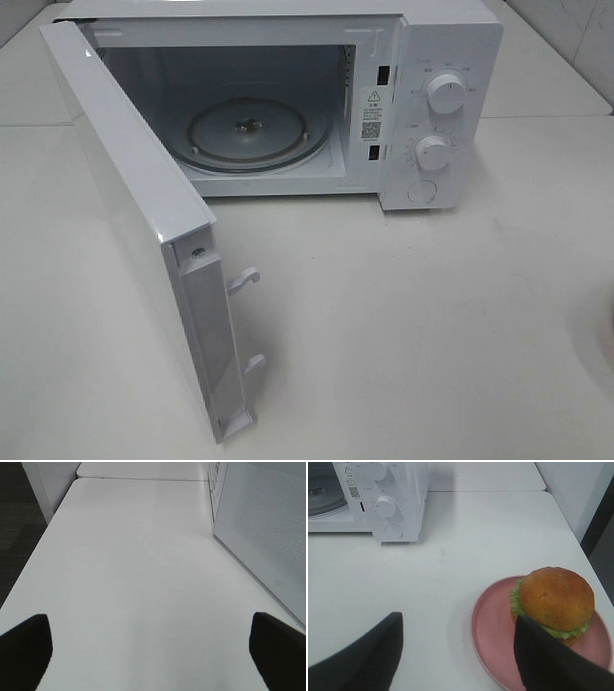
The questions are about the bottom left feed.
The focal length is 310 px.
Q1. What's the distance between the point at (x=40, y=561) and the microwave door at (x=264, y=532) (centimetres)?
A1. About 30.9 cm, straight-line.

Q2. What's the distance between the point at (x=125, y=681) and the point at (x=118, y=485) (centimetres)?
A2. About 40.5 cm, straight-line.

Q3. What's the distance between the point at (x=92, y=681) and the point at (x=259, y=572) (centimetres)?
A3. About 25.4 cm, straight-line.

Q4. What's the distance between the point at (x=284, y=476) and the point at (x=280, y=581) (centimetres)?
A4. About 13.0 cm, straight-line.

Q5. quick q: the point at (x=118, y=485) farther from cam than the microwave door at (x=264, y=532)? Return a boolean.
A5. True

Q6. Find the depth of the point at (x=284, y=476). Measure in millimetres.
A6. Somewhere near 335 mm.

